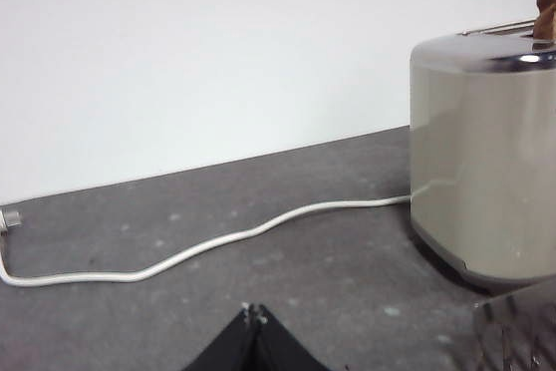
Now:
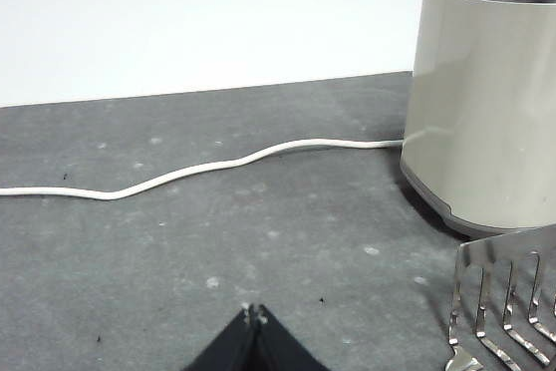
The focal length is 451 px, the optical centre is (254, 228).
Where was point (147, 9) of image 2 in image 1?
[159, 98]
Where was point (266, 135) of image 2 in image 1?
[279, 202]
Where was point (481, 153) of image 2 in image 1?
[486, 208]
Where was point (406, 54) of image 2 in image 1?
[405, 109]
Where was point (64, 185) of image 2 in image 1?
[91, 269]
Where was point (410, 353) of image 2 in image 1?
out of view
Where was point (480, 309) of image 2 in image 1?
[506, 364]
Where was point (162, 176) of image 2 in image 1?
[183, 252]
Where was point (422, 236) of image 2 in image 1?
[442, 292]
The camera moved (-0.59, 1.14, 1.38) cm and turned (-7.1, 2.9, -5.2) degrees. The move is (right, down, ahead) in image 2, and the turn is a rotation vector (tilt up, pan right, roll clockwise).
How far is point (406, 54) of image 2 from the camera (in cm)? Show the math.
In image 1: (405, 109)
Lens distortion: small
Without the rotation = (405, 109) rotated by (7.1, -2.9, 5.2) degrees = (398, 63)
Shift in y = 63 − 54 = 9 px, too small to triangulate
Depth ≈ 76.0 cm
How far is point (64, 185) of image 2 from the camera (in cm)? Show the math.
In image 1: (91, 269)
Lens distortion: small
Without the rotation = (91, 269) rotated by (7.1, -2.9, 5.2) degrees = (64, 197)
Shift in y = 197 − 185 = 12 px
Pixels from centre = 197 − 228 = -31 px
Depth = (focal length × move down − pixels from centre × move ahead) / shift = (451 × 1.14 − (-31) × 1.38) / 12 = (514.14 − (-42.78)) / 12 = 556.92 / 12 = 46.4 cm
